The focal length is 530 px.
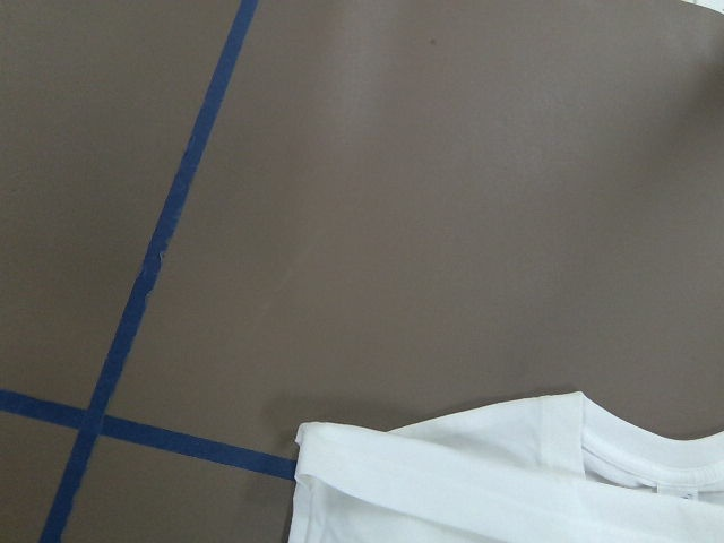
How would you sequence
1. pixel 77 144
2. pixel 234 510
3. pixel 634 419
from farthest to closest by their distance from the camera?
pixel 634 419 > pixel 77 144 > pixel 234 510

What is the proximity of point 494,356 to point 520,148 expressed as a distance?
0.140 m

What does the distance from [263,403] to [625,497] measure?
211 millimetres

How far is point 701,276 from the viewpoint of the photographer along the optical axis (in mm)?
352

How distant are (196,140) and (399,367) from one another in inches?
6.90

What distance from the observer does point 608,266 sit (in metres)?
0.341

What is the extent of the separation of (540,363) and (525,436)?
44 mm

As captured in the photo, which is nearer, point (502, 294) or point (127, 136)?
point (127, 136)

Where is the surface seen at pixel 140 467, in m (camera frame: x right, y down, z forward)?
(-0.111, 0.097, 0.263)

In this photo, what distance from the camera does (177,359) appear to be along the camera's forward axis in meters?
0.277

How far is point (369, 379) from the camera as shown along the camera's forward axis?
297 mm

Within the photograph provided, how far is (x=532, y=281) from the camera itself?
1.079 feet

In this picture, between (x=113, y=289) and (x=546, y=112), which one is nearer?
(x=113, y=289)

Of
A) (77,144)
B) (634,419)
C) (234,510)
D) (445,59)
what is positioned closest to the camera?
(234,510)

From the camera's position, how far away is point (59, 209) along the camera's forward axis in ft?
0.920

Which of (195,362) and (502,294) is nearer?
(195,362)

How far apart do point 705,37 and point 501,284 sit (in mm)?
275

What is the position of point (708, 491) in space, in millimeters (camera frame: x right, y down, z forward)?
(209, 131, 316)

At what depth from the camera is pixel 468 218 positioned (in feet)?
1.082

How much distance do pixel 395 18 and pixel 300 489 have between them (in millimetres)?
297

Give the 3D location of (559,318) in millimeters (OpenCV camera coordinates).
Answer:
(122, 27, 327)

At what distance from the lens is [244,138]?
31.0 centimetres

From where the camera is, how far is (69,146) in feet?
0.944
